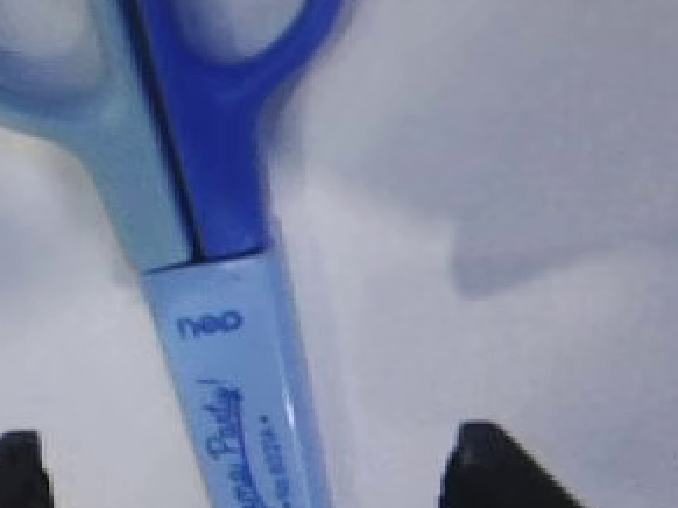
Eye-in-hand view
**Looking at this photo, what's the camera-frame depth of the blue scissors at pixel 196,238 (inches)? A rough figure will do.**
6

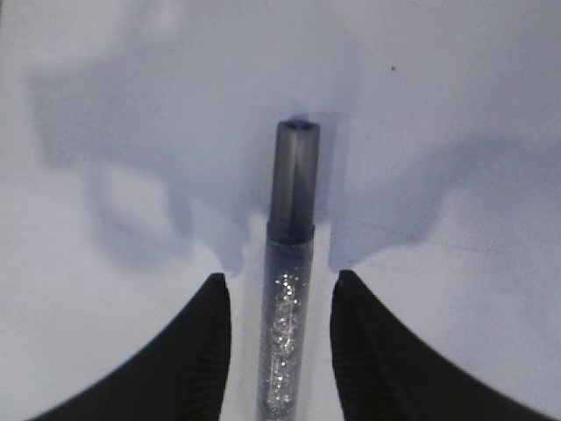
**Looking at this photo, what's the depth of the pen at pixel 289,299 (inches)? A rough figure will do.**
5

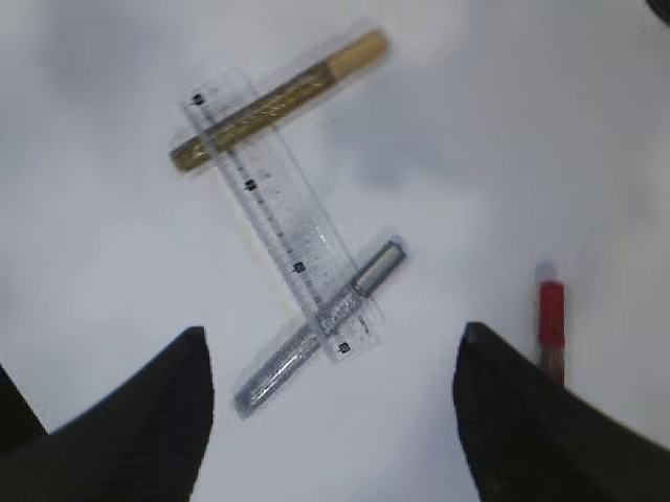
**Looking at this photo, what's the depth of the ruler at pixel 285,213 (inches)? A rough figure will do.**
11

